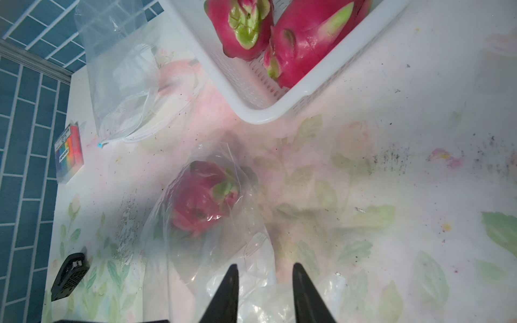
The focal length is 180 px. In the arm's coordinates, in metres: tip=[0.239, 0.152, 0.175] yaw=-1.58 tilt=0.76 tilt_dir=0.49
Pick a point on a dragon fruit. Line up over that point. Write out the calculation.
Dragon fruit: pixel (204, 201)
Where the gripper would land: (313, 231)
Offset right in the image ≈ -0.134 m
Offset up in the image ≈ 0.035 m
Image right, in the arm's axes = (cos(yaw), sin(yaw)) = (cos(-1.58), sin(-1.58)) = (-0.009, -1.000)
Image up, in the arm's axes = (-sin(yaw), cos(yaw)) = (1.000, -0.009)
Move = offset right × image right + offset up × image up = -0.134 × (-0.009, -1.000) + 0.035 × (1.000, -0.009) = (0.036, 0.134) m
New position = tip + move = (0.239, 0.152) + (0.036, 0.134) = (0.275, 0.286) m
Length of the move = √(0.036² + 0.134²) = 0.139 m
Lined up to begin with (within 0.02 m)? 0.139 ≥ 0.02, so no
